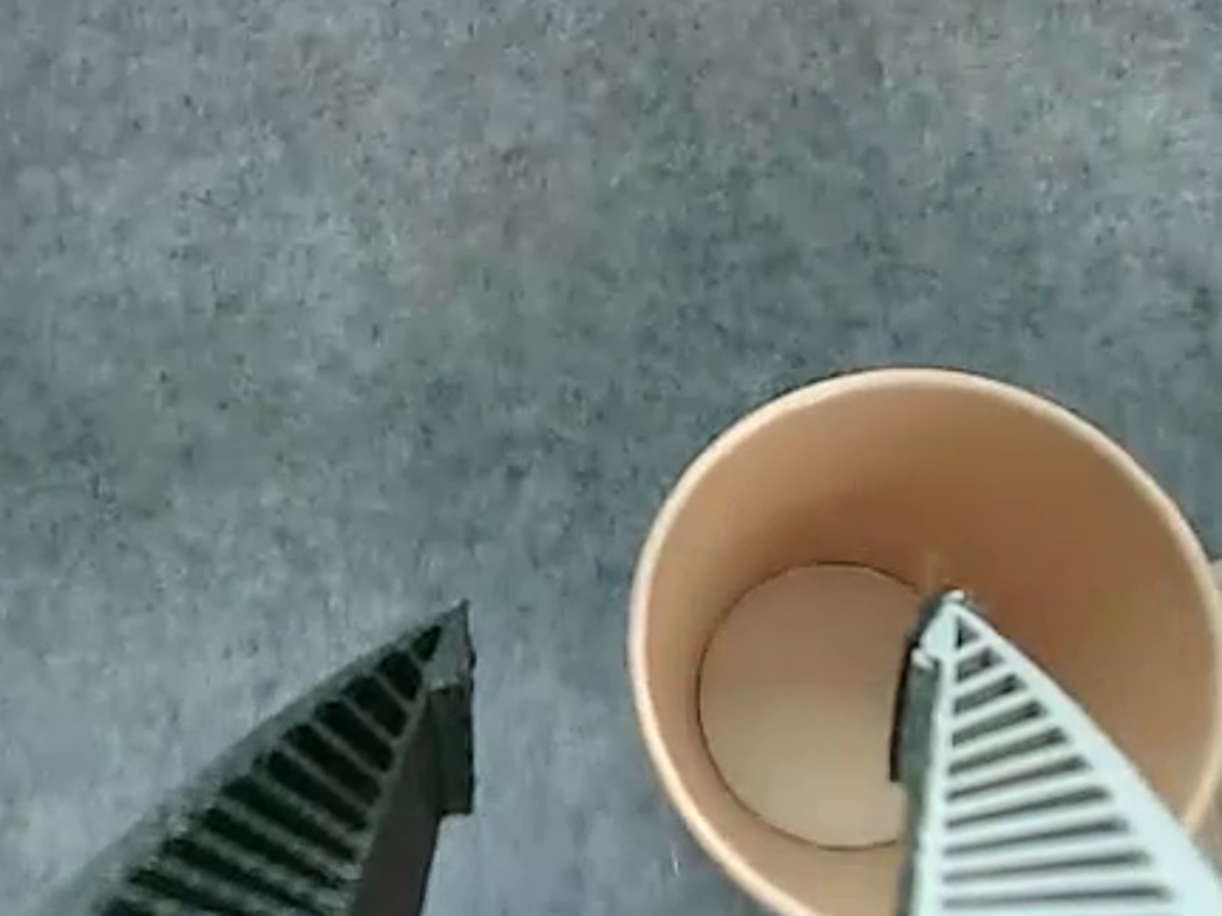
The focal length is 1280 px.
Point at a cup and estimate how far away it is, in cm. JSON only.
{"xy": [880, 489], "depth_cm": 20.6}
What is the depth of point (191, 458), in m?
0.269
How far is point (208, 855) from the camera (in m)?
0.097
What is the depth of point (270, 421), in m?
0.269
